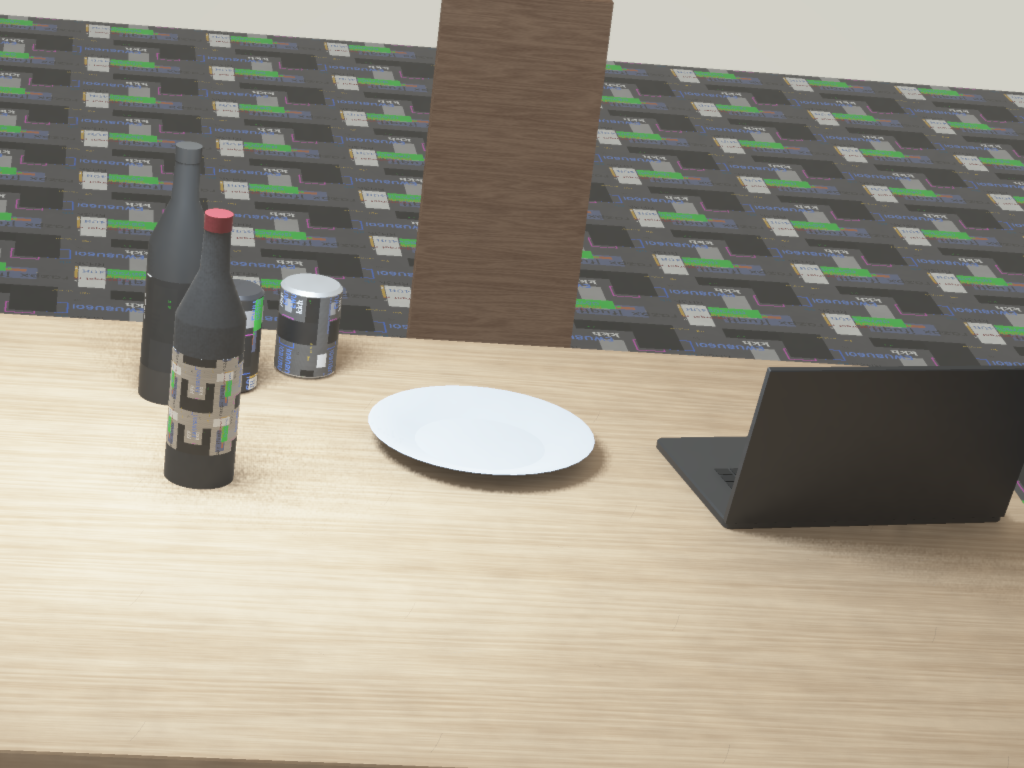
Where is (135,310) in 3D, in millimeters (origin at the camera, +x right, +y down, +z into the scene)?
(-752, -147, 5872)

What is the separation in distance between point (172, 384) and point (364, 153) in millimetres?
3924

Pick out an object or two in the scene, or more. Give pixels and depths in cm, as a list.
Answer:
- bottle (206, 368): 311.2 cm

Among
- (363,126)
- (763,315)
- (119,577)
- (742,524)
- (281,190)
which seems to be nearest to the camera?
(119,577)

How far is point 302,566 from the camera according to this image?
3012 millimetres

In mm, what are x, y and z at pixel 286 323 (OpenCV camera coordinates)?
(-267, -72, 3475)

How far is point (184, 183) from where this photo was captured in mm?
3298

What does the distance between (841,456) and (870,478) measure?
54mm

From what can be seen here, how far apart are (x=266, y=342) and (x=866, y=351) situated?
2.74m

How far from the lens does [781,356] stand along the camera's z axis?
604.0 centimetres

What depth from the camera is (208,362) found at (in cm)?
310.9

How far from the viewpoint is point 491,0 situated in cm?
507.6

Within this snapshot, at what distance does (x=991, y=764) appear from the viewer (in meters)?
2.78

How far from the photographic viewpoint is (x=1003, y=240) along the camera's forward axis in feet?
22.80

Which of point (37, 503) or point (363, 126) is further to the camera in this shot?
point (363, 126)

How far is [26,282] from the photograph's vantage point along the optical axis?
5.95 meters

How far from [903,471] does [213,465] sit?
2.478ft

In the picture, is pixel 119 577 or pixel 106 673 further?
pixel 119 577
